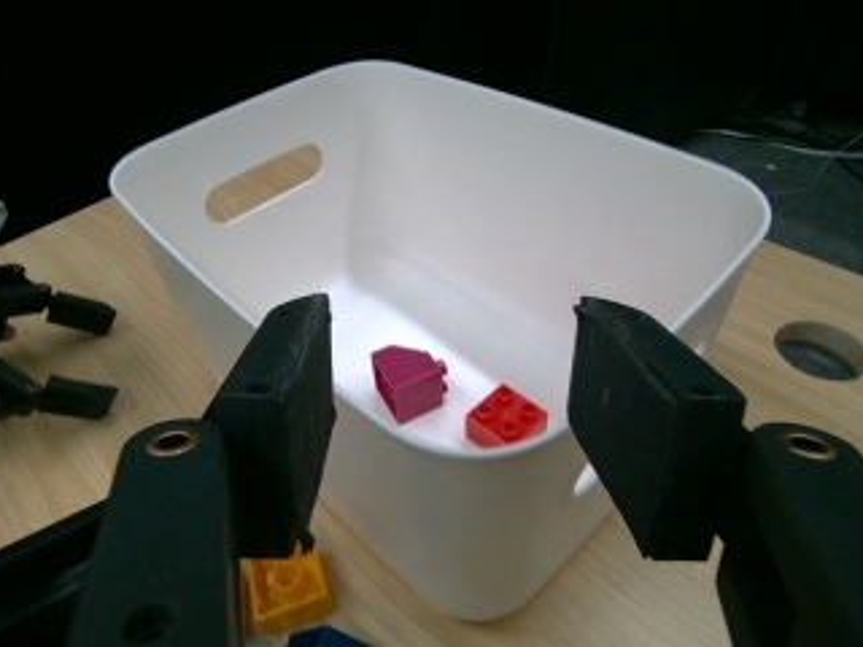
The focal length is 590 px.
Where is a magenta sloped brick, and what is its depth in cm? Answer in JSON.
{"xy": [411, 378], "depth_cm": 31.7}
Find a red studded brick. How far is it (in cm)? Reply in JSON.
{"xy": [508, 411], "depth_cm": 31.0}
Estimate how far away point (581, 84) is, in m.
1.60
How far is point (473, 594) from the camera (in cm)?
22.2
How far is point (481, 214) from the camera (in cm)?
35.8
